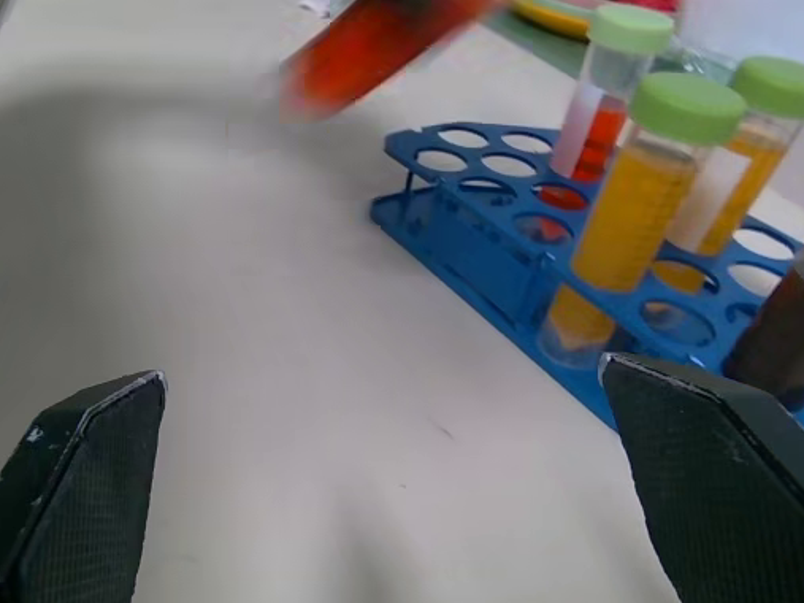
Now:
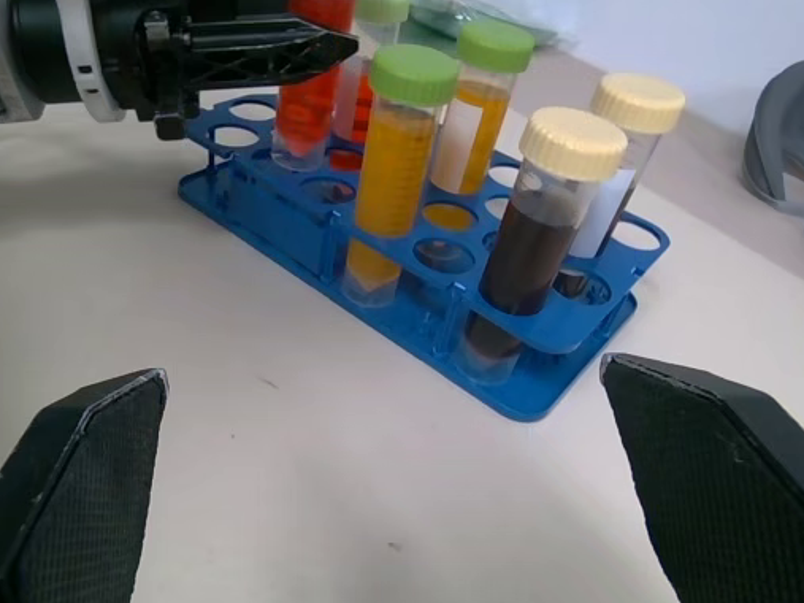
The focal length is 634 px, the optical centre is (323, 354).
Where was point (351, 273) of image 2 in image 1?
[551, 325]
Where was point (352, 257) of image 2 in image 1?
[557, 307]
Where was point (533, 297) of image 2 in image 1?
[800, 391]
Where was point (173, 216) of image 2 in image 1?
[359, 240]
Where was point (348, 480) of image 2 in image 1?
[526, 564]
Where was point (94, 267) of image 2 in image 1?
[276, 275]
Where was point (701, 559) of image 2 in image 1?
on the gripper
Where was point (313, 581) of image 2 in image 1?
out of view
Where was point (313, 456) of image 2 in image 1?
[487, 527]
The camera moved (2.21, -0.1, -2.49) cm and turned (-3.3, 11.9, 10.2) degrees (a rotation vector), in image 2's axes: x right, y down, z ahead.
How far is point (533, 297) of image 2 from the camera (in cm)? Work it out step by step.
Same point in image 1: (800, 391)
Lens distortion: small
Corrected for the turn = (800, 391) rotated by (3.3, -11.9, -10.2) degrees = (617, 288)
Shift in x = 617 - 533 = 84 px
Pixels from centre = 617 - 323 = 294 px
Depth = (focal length * move right - pixels from centre * move ahead) / shift = (634 * 2.21 - 294 * (-2.49)) / 84 = (1401.14 - (-732.06)) / 84 = 2133.2 / 84 = 25.4 cm
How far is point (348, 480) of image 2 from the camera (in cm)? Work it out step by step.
Same point in image 1: (526, 564)
Lens distortion: small
Corrected for the turn = (526, 564) rotated by (3.3, -11.9, -10.2) degrees = (415, 490)
Shift in x = 415 - 348 = 67 px
Pixels from centre = 415 - 323 = 92 px
Depth = (focal length * move right - pixels from centre * move ahead) / shift = (634 * 2.21 - 92 * (-2.49)) / 67 = (1401.14 - (-229.08)) / 67 = 1630.22 / 67 = 24.3 cm
